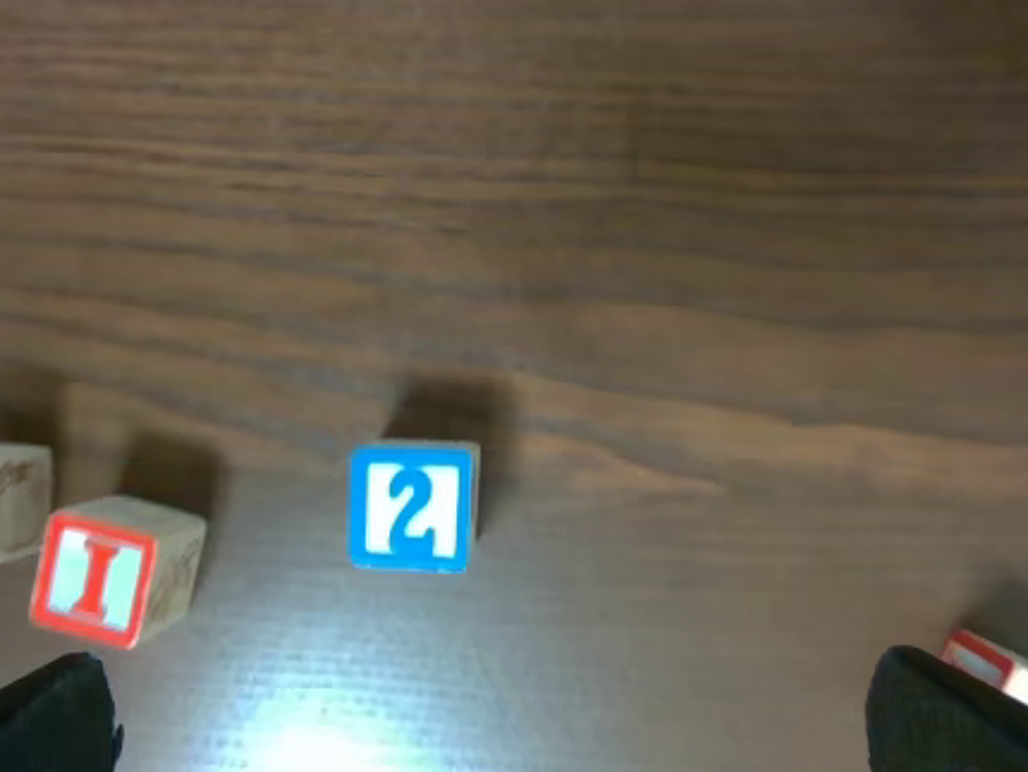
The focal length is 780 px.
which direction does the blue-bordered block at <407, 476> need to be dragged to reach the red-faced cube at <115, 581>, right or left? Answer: left
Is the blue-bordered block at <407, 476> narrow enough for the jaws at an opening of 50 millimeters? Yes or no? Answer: yes
